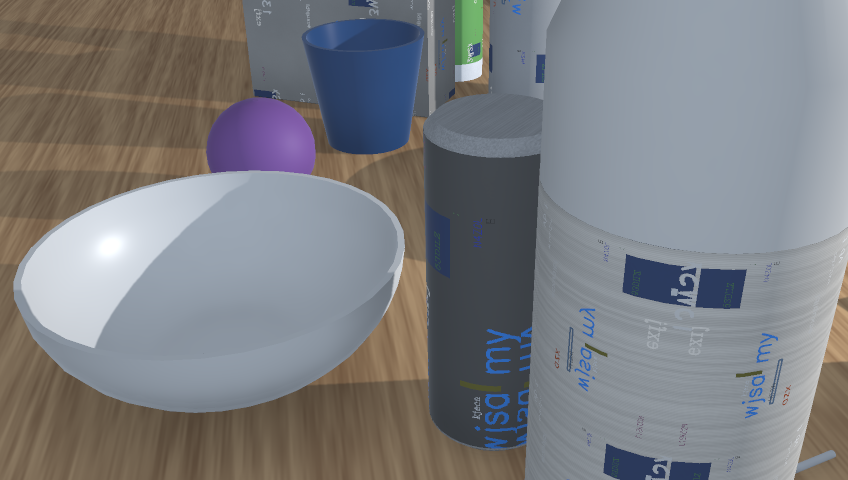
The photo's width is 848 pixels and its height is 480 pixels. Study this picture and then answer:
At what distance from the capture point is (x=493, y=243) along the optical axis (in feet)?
0.98

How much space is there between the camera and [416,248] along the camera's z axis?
1.628 ft

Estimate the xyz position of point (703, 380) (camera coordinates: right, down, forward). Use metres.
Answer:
(0.064, 0.032, 0.199)

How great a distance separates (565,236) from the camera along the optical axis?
0.670 feet

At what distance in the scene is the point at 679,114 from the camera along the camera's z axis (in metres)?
0.17

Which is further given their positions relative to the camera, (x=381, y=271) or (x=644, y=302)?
(x=381, y=271)

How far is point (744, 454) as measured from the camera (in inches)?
8.31

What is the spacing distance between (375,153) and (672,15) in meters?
0.46

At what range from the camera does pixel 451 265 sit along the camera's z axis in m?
0.31

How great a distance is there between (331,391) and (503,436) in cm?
8.5

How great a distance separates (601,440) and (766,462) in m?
0.04

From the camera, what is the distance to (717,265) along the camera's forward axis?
185 mm

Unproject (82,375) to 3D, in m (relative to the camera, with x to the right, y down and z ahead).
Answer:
(-0.130, 0.052, 0.331)

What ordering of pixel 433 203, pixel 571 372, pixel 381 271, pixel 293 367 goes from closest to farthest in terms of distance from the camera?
pixel 571 372, pixel 433 203, pixel 293 367, pixel 381 271

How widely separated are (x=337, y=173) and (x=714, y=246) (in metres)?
0.43

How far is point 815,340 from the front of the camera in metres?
0.20

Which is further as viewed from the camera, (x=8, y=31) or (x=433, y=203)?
(x=8, y=31)
